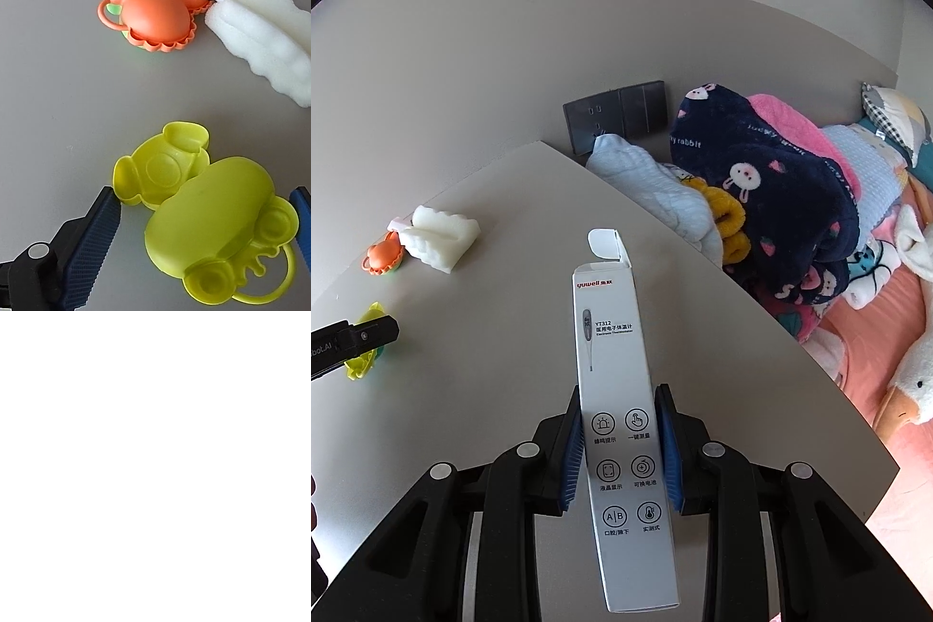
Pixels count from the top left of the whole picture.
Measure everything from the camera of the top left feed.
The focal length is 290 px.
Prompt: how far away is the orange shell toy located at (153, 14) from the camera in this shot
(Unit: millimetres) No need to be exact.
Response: 136 mm

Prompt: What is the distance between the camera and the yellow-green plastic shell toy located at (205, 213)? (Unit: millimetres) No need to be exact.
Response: 97 mm

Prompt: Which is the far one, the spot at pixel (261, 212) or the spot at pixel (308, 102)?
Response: The spot at pixel (308, 102)

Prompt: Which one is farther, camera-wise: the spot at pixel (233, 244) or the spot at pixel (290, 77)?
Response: The spot at pixel (290, 77)

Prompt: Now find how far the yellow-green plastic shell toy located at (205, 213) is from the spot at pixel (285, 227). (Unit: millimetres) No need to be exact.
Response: 31 mm

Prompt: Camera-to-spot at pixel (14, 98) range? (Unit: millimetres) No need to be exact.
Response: 145 mm

